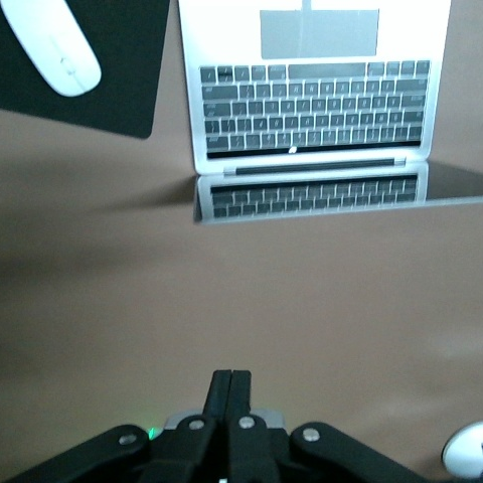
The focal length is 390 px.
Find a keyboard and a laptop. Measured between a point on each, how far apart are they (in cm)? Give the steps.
Keyboard: at (281, 108), depth ≈ 45.2 cm
Laptop: at (312, 93), depth ≈ 45.1 cm
Offset across the image ≈ 4.0 cm
Depth offset = 45.2 − 45.1 = 0.1 cm
Straight-line distance = √(offset across the image² + depth offset²) = √(4.0² + 0.1²) = 4.0 cm
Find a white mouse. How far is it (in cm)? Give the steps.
Pixel: (44, 25)
Edge pixels: (27, 55), (79, 26)
Size in the image = √((79 − 27)² + (55 − 26)²) = 60 px
True size ≈ 5.8 cm
Depth = focal length × true size / size in the image = 390 × 5.8 / 60 = 37.7 cm
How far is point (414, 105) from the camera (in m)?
0.475
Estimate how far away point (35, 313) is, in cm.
51.4
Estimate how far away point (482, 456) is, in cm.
75.6
